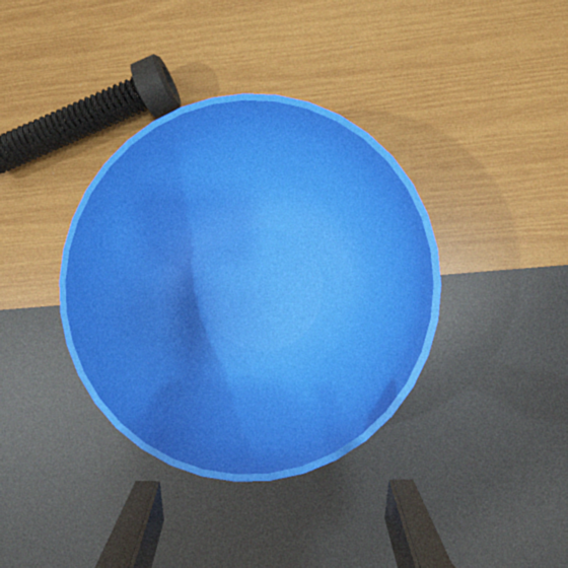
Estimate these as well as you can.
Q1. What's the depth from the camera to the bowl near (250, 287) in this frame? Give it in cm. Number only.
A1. 26.1

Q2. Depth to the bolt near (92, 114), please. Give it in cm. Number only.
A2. 25.9

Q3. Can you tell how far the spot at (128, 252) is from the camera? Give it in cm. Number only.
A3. 24.7

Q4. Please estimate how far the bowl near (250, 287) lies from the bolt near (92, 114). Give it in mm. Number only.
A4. 131

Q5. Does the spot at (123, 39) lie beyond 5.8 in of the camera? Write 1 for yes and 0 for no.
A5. 1

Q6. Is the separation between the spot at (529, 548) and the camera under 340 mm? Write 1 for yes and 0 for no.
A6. 1

